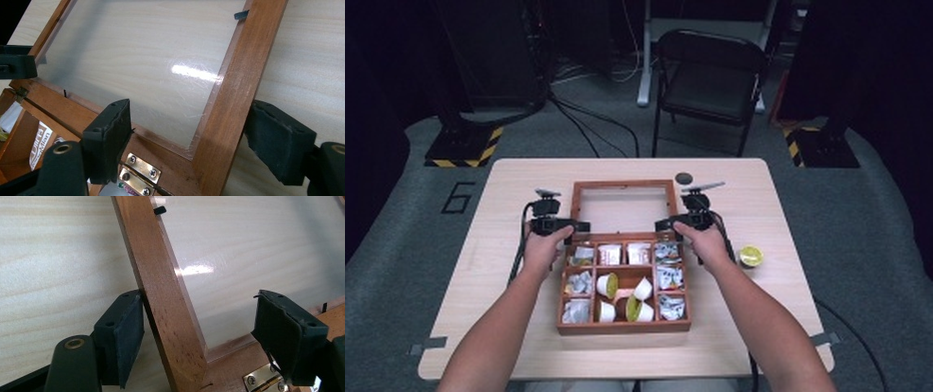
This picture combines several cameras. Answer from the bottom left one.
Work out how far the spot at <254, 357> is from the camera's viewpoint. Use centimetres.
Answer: About 9.5 centimetres
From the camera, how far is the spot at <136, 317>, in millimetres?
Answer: About 84 millimetres
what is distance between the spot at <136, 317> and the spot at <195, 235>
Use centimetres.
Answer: About 11.0 centimetres
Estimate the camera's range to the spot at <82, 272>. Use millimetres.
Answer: About 129 millimetres
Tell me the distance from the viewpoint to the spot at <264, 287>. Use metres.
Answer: About 0.184 metres
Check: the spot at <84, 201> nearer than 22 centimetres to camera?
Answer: Yep
